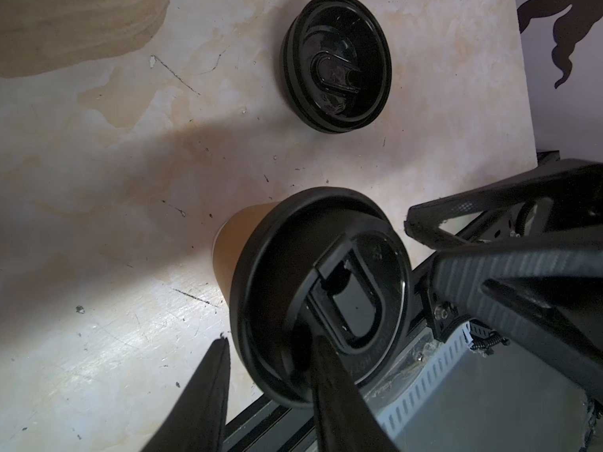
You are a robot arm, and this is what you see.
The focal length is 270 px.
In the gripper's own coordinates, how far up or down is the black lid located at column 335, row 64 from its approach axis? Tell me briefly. Go 8.6 centimeters up.
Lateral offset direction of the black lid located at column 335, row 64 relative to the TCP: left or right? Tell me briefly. right
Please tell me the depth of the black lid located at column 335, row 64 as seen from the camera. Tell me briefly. 21.0 centimeters from the camera.
